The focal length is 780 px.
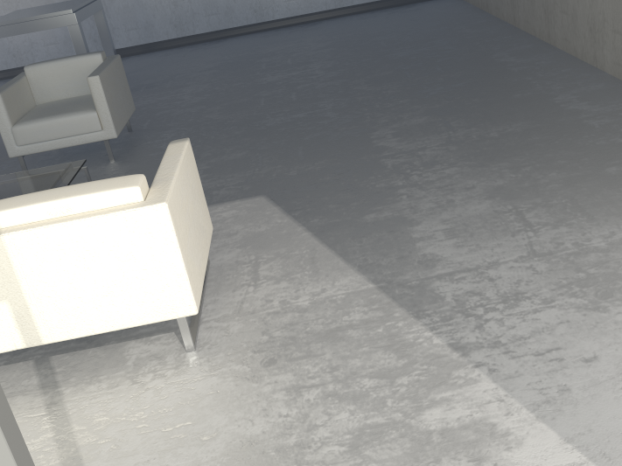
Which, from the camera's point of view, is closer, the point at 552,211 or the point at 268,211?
the point at 552,211

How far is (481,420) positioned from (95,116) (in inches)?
154

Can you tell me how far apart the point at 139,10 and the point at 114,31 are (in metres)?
0.41

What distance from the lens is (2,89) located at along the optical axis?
5.40 m

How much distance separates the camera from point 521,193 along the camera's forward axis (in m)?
3.63

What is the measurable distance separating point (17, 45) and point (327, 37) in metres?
3.94

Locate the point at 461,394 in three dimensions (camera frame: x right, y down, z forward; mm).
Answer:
(457, 492, 2333)

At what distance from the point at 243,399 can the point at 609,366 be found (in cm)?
116

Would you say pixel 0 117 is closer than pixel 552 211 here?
No

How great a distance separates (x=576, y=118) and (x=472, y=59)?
2.03 m

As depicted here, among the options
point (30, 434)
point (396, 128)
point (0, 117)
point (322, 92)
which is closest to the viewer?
point (30, 434)

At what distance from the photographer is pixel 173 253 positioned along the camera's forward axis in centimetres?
271

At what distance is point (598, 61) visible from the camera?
536 cm

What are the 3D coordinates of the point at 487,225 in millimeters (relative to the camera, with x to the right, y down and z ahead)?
(781, -35, 3386)

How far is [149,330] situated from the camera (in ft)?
10.2

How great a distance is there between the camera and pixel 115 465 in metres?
2.36

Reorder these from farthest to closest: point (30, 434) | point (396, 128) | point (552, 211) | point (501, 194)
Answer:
point (396, 128)
point (501, 194)
point (552, 211)
point (30, 434)

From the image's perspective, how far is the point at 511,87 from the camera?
534cm

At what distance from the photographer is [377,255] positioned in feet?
10.9

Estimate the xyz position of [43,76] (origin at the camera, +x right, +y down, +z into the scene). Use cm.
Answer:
(-195, -115, 581)

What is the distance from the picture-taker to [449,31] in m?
7.60

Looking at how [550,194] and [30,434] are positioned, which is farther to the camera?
[550,194]

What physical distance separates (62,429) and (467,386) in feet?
4.34
